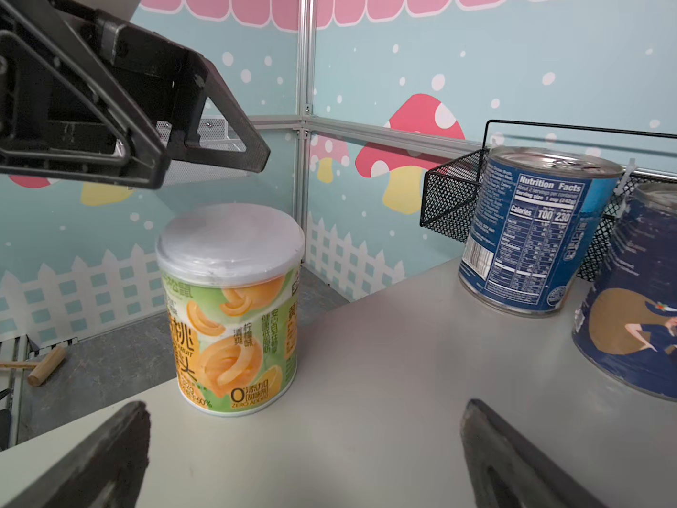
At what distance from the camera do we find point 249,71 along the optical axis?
0.771m

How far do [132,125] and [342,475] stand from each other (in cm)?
16.6

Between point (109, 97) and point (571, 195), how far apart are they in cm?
27.3

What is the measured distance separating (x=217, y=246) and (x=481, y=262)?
22.8 cm

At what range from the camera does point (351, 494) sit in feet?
0.486

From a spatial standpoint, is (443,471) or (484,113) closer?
(443,471)

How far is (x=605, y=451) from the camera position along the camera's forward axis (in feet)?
0.613

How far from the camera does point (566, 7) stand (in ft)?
1.533

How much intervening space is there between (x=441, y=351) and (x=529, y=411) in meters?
0.055

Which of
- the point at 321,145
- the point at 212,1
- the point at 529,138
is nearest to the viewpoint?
the point at 529,138

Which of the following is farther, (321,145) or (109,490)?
(321,145)

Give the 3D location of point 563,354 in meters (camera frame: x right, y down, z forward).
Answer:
(0.157, 0.066, 0.248)

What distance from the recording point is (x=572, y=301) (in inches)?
12.21

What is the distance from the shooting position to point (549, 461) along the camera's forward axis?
7.5 centimetres

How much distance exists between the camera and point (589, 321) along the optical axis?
0.800ft

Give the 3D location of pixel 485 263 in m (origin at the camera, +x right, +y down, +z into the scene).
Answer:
(0.121, 0.007, 0.284)

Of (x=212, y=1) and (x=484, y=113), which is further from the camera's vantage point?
(x=212, y=1)

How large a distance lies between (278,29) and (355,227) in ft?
1.678

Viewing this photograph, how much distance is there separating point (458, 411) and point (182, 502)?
0.148 metres

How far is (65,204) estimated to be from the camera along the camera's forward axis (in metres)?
0.615

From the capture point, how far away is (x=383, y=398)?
0.195 meters

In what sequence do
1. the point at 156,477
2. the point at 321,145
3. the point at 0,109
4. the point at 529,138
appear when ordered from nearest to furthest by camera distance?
the point at 0,109, the point at 156,477, the point at 529,138, the point at 321,145

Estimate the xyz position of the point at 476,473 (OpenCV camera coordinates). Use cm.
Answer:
(3.7, 5.6, 9.5)
